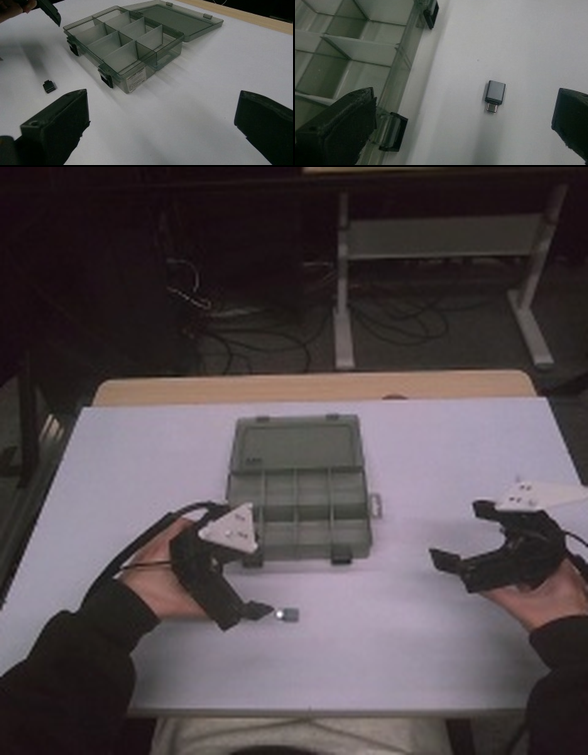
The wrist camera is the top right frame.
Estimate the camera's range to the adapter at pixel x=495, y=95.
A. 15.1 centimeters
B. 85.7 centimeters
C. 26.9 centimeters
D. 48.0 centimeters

A

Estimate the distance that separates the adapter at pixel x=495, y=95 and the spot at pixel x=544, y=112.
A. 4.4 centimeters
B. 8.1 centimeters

A

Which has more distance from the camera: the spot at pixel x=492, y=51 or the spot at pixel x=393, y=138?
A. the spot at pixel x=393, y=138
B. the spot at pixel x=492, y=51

B

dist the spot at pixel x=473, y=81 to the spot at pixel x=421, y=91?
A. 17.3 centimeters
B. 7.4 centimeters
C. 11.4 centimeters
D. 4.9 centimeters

D

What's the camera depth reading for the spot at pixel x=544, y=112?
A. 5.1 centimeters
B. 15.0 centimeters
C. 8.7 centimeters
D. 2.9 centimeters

B

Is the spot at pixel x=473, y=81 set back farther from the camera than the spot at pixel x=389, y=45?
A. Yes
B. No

A

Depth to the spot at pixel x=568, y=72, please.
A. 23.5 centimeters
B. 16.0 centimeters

B

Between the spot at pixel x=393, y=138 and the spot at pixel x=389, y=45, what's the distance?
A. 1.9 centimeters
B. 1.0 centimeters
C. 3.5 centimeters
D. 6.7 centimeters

D

